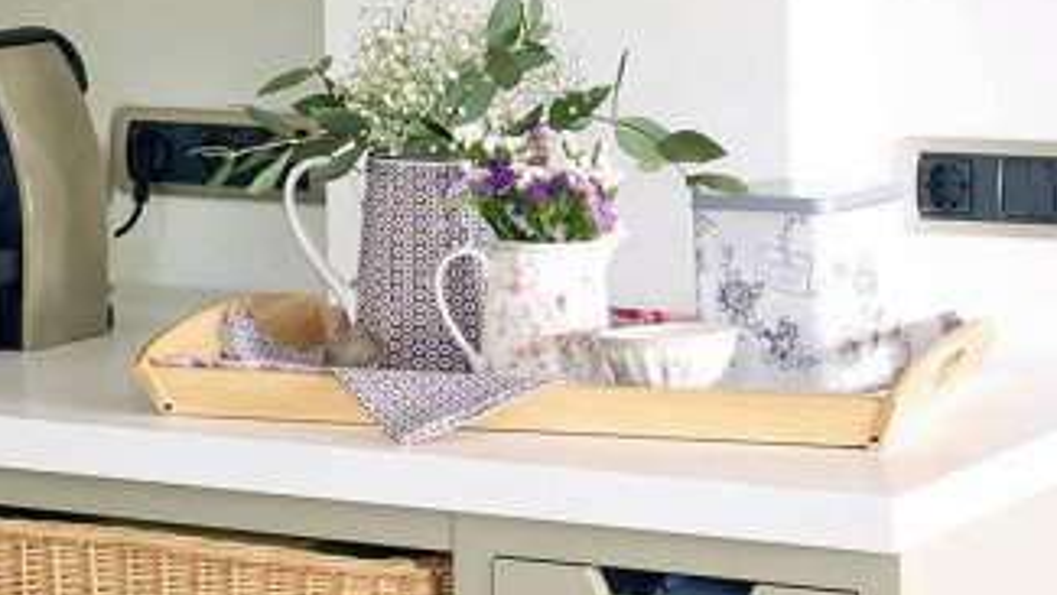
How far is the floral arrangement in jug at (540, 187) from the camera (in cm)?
279.9
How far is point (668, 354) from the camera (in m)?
2.744
